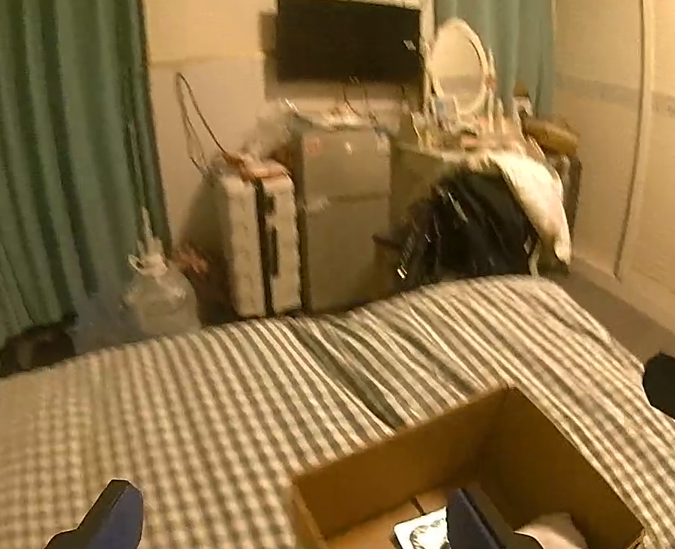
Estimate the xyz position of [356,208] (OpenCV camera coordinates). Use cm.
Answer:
(8.3, -28.1, 195.7)

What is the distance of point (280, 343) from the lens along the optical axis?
0.606 meters

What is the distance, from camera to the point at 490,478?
1.330ft

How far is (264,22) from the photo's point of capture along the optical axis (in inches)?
74.17

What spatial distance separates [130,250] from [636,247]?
262.4 centimetres

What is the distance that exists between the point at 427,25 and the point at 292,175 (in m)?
1.165

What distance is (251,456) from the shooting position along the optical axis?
0.428m

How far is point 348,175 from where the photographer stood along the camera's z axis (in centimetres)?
189.8

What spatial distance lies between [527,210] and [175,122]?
1.503m

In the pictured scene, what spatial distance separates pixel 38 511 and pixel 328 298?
1713 mm

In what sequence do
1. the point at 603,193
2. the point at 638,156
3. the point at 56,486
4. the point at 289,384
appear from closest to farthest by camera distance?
the point at 56,486, the point at 289,384, the point at 638,156, the point at 603,193

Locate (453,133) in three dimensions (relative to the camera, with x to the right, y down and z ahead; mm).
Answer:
(575, -715, 2174)

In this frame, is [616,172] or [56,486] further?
[616,172]

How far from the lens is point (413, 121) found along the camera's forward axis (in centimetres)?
213.5

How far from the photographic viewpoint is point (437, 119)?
2.190 m

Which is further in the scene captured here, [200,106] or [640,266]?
[640,266]

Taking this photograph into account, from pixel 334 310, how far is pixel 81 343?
1096mm

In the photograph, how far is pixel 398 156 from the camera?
2146 millimetres

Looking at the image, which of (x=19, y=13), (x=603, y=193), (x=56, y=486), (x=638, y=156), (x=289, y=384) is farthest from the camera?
(x=603, y=193)

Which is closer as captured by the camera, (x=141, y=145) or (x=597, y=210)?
(x=141, y=145)

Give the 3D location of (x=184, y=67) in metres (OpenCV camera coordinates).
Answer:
(-0.643, -0.956, 1.842)

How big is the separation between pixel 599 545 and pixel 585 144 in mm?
2638

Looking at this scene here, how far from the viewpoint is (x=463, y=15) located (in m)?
2.179
